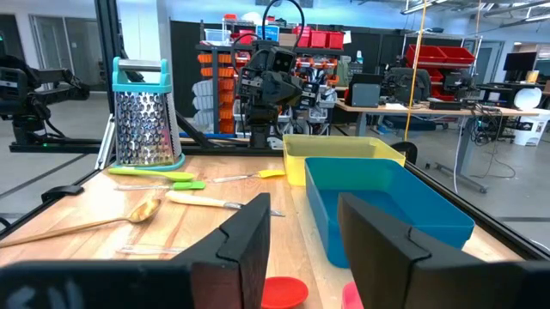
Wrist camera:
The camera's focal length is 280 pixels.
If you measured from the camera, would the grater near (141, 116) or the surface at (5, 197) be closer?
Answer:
grater near (141, 116)
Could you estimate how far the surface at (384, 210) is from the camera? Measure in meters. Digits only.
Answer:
0.50
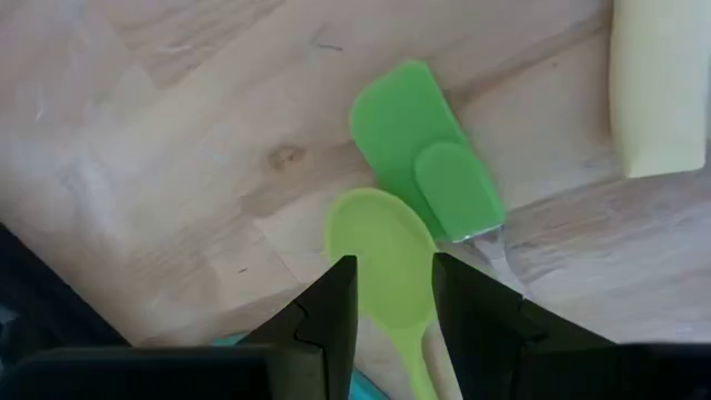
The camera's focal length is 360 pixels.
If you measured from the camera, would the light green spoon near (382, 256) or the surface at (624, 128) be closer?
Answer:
surface at (624, 128)
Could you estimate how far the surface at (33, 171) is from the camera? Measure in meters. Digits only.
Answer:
0.18
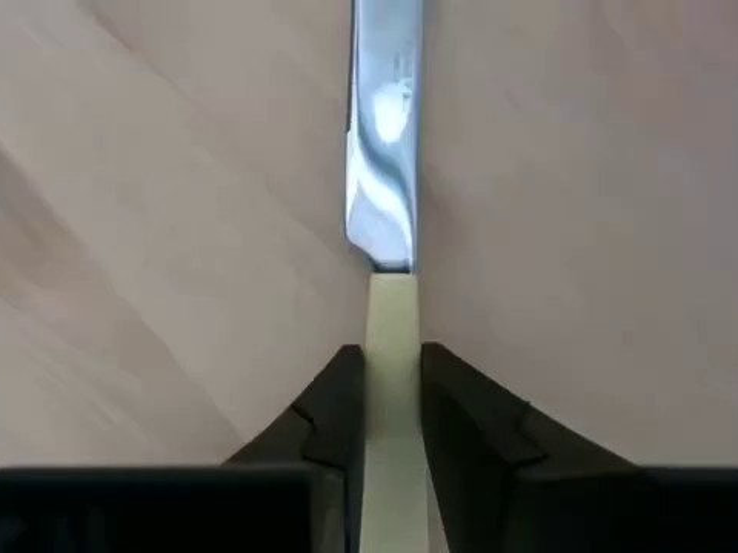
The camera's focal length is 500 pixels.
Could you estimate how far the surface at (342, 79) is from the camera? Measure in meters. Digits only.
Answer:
0.12
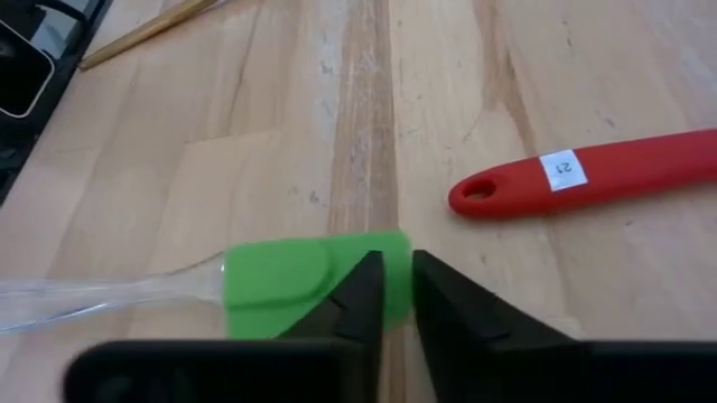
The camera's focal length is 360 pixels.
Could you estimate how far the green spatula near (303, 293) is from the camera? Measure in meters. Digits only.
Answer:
0.09
